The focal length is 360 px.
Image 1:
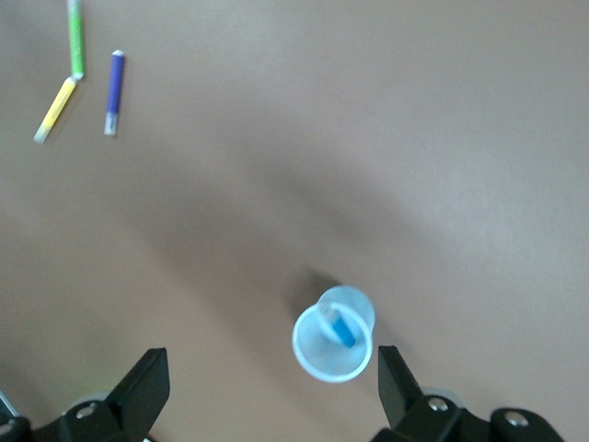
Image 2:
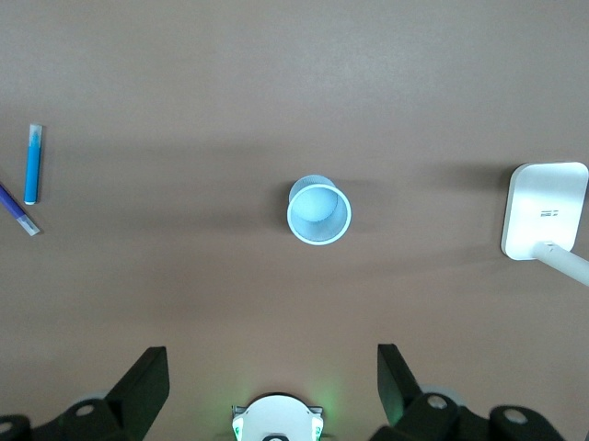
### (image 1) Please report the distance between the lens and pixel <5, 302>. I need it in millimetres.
about 706 mm

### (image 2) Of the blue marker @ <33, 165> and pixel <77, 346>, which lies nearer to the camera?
the blue marker @ <33, 165>

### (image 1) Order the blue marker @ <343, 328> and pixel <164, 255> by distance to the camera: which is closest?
the blue marker @ <343, 328>

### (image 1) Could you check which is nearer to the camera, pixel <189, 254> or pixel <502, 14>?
pixel <502, 14>

